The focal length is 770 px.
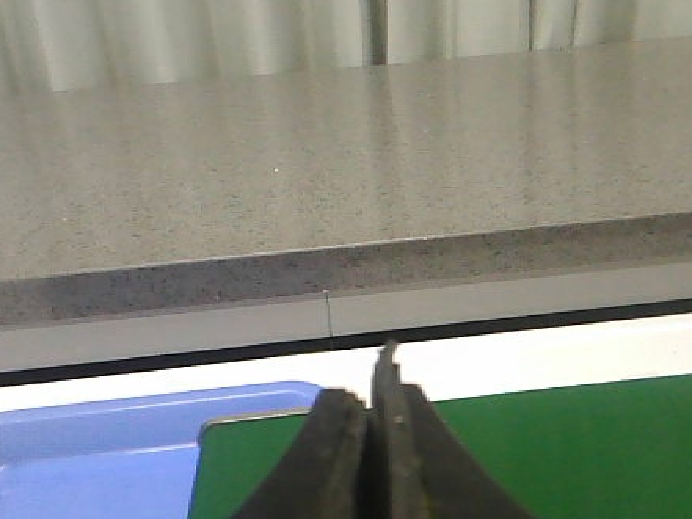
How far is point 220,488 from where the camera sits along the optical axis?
405 millimetres

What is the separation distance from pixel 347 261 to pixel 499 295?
0.430ft

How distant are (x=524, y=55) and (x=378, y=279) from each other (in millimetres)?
679

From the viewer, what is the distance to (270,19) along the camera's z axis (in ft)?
3.740

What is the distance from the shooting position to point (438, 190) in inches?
27.04

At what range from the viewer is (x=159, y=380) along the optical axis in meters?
0.621

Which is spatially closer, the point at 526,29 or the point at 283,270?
the point at 283,270

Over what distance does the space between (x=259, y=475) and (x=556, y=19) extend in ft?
3.138

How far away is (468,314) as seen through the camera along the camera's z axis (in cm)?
63.6

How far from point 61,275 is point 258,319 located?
15.2cm

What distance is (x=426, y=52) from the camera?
3.921 feet

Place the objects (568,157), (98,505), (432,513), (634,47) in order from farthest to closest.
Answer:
1. (634,47)
2. (568,157)
3. (98,505)
4. (432,513)

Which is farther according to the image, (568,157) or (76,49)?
(76,49)

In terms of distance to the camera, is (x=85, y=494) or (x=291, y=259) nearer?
(x=85, y=494)

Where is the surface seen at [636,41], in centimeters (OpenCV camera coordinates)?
(44.9, -33.7, 118.3)

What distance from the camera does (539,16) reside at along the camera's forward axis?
1163mm

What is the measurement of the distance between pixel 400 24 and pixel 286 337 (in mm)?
683

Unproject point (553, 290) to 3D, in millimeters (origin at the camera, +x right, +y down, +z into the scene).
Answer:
(171, 26, 629)

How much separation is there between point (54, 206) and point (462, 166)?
15.13 inches

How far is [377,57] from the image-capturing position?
1.193 meters

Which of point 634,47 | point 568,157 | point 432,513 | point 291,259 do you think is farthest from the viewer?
point 634,47

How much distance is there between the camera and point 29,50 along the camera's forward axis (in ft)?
3.839

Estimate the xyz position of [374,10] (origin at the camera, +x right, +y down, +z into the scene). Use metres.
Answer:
(0.043, -0.377, 1.165)
